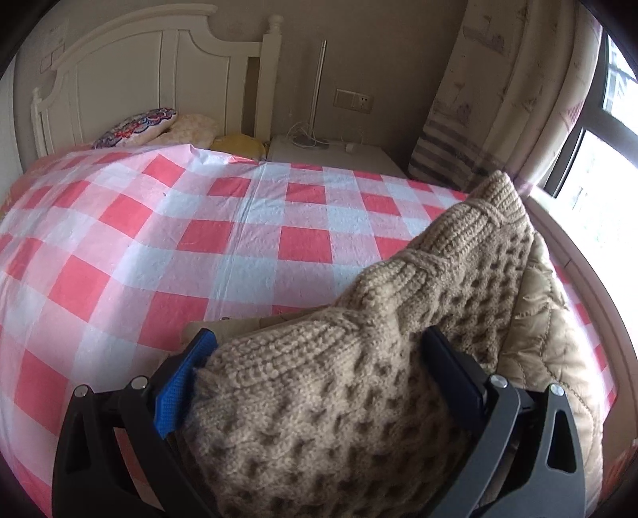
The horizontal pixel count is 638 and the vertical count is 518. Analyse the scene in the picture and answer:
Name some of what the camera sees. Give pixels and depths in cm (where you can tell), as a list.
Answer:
- white headboard (140, 80)
- red-and-white checked sheet (199, 239): 25.1 cm
- thick knit collar (399, 351): 10.2 cm
- curtain (499, 100): 52.1 cm
- white nightstand (331, 154): 89.6 cm

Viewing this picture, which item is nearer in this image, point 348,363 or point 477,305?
point 348,363

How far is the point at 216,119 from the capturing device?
0.88 metres

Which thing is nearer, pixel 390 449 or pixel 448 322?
pixel 390 449

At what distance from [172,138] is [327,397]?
901 millimetres

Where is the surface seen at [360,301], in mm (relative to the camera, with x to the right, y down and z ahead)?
(18, 16, 104)

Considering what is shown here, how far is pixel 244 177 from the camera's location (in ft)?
1.18

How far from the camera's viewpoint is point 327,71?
80.3 cm

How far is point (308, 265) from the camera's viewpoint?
24.9cm

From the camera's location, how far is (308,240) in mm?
276

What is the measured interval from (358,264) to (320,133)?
0.96 metres

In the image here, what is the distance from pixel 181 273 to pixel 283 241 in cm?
11.4

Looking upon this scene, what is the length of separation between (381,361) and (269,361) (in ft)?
0.15

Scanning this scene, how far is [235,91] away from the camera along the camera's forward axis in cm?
80.7

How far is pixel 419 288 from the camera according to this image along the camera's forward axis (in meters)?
0.11

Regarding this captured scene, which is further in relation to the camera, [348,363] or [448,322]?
[448,322]

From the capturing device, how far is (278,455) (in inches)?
2.89

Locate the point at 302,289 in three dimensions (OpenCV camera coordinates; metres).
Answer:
(-0.014, 0.023, 0.227)
